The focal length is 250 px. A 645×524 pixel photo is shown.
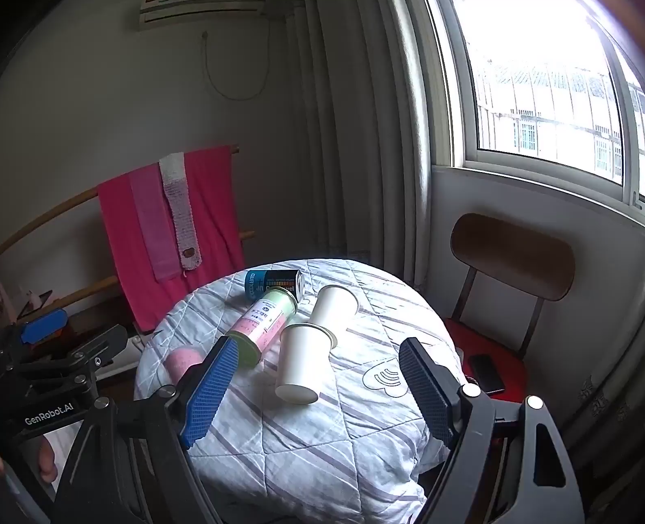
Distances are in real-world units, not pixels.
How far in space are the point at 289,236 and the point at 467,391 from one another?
1.648 meters

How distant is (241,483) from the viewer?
0.176 meters

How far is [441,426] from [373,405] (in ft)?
0.755

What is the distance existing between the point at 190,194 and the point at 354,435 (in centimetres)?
118.8

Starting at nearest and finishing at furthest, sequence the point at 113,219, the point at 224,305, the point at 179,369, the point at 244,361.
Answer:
the point at 179,369 < the point at 244,361 < the point at 224,305 < the point at 113,219

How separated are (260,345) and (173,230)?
1003 millimetres

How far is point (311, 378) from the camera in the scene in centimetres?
26.4

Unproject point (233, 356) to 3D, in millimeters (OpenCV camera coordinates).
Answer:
(-42, 45, 108)

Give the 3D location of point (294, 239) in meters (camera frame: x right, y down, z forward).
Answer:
(-0.193, -0.151, 1.700)

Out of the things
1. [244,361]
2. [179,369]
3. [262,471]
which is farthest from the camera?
[244,361]

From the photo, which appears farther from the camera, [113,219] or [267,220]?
[267,220]

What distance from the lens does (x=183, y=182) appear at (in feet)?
3.350

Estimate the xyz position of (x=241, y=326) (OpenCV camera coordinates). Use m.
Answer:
(-0.114, 0.091, 0.334)

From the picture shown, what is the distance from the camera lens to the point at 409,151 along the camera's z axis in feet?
2.627

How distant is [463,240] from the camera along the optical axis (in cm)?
73.4

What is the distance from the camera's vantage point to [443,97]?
69.5 cm

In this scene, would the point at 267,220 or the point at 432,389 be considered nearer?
the point at 432,389

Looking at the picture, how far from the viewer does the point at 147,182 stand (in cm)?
93.5

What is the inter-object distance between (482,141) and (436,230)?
43.4 cm

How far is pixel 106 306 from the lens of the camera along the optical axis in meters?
1.124

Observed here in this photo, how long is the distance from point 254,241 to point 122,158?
39.98 inches

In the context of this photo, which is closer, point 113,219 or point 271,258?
point 113,219

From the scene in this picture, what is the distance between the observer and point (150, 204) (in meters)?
0.967
